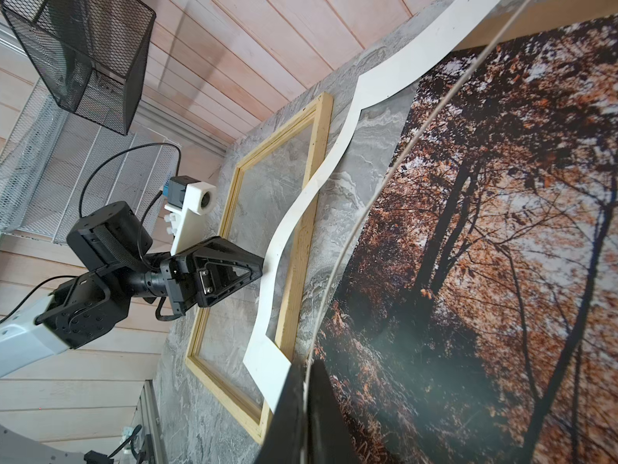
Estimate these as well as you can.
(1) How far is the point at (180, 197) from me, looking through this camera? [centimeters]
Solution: 29.3 cm
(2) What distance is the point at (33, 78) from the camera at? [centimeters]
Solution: 62.8 cm
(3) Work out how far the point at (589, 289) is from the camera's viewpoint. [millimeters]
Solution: 137 mm
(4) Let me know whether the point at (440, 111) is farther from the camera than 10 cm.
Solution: Yep
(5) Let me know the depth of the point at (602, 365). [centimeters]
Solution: 12.7 cm
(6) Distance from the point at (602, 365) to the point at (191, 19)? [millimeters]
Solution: 609 mm
